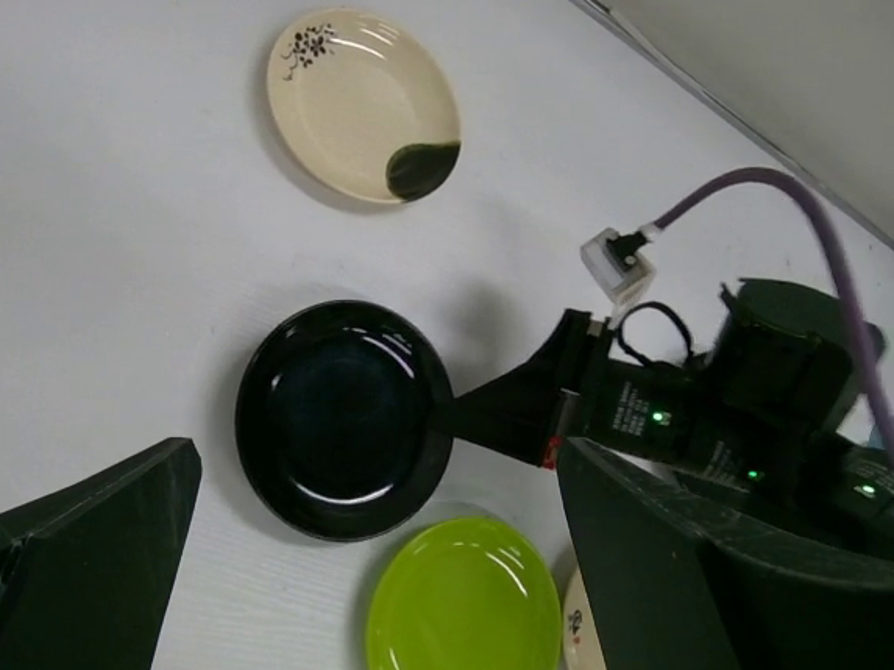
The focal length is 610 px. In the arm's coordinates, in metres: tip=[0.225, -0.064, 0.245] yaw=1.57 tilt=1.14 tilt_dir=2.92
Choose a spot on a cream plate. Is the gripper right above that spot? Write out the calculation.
Cream plate: pixel (361, 100)
Where the gripper would land: (220, 486)
Offset right in the picture ≈ 0.085 m
Offset up in the picture ≈ 0.278 m
Picture right, in the arm's axes = (cos(yaw), sin(yaw)) = (cos(1.57), sin(1.57)) = (0.001, 1.000)
Picture up, in the arm's axes = (-sin(yaw), cos(yaw)) = (-1.000, 0.001)
Move = offset right × picture right + offset up × picture up = 0.085 × (0.001, 1.000) + 0.278 × (-1.000, 0.001) = (-0.278, 0.085) m
Target = tip + move = (0.225, -0.064) + (-0.278, 0.085) = (-0.053, 0.021) m
Length of the move = √((-0.278)² + 0.085²) = 0.291 m
Lined up (within 0.02 m)? 0.291 ≥ 0.02, so no
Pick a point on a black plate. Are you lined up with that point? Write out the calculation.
Black plate: pixel (344, 383)
Where the gripper would land: (220, 486)
Offset right in the picture ≈ 0.075 m
Offset up in the picture ≈ 0.067 m
Picture right, in the arm's axes = (cos(yaw), sin(yaw)) = (cos(1.57), sin(1.57)) = (0.001, 1.000)
Picture up, in the arm's axes = (-sin(yaw), cos(yaw)) = (-1.000, 0.001)
Move = offset right × picture right + offset up × picture up = 0.075 × (0.001, 1.000) + 0.067 × (-1.000, 0.001) = (-0.067, 0.075) m
Target = tip + move = (0.225, -0.064) + (-0.067, 0.075) = (0.158, 0.011) m
Length of the move = √((-0.067)² + 0.075²) = 0.101 m
Lined up (within 0.02 m)? 0.101 ≥ 0.02, so no
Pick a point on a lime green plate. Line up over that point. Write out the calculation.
Lime green plate: pixel (465, 609)
Where the gripper would land: (220, 486)
Offset right in the picture ≈ 0.166 m
Offset up in the picture ≈ -0.082 m
Picture right, in the arm's axes = (cos(yaw), sin(yaw)) = (cos(1.57), sin(1.57)) = (0.001, 1.000)
Picture up, in the arm's axes = (-sin(yaw), cos(yaw)) = (-1.000, 0.001)
Move = offset right × picture right + offset up × picture up = 0.166 × (0.001, 1.000) + (-0.082) × (-1.000, 0.001) = (0.082, 0.166) m
Target = tip + move = (0.225, -0.064) + (0.082, 0.166) = (0.307, 0.102) m
Length of the move = √(0.082² + 0.166²) = 0.185 m
Lined up before moving (within 0.02 m)? 0.185 ≥ 0.02, so no
